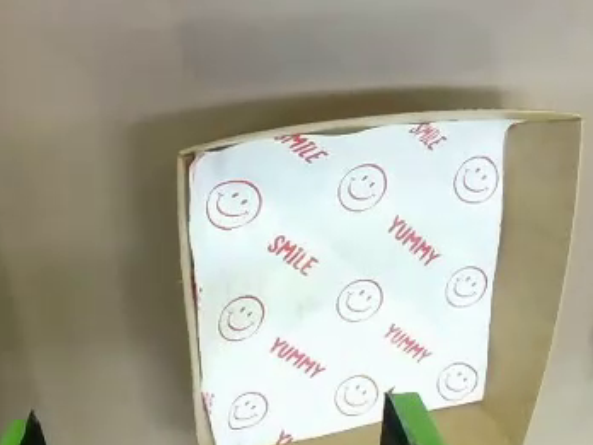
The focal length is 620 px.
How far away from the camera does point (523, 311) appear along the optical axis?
231 mm

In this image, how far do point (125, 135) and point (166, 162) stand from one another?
1.6 cm

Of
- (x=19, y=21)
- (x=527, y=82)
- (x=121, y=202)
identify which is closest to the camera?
(x=19, y=21)

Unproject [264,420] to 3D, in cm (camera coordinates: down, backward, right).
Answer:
(7.8, -23.5, -1.1)

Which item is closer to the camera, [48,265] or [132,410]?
[48,265]

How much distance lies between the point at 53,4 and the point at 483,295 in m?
0.189

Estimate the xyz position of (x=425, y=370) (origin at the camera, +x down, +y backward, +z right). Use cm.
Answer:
(6.1, -24.7, 5.4)

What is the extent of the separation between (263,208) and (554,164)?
103 millimetres

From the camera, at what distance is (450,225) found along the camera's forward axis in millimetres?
224

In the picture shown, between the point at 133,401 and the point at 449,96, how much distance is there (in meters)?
0.157

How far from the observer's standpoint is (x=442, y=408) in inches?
10.12

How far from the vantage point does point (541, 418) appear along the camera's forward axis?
0.280 metres

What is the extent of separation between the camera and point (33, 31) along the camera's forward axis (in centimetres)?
16.4

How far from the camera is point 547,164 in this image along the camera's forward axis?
0.677ft

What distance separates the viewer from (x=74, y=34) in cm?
16.8

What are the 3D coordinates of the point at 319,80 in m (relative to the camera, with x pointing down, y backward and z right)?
(-0.045, -0.192, 0.008)

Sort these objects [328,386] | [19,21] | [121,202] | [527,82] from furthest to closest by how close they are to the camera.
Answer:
1. [328,386]
2. [527,82]
3. [121,202]
4. [19,21]

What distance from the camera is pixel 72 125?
0.177 m

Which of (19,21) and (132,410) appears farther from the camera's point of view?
(132,410)

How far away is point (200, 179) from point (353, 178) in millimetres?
51

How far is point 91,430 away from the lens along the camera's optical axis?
21.7cm

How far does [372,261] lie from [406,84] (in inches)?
2.51
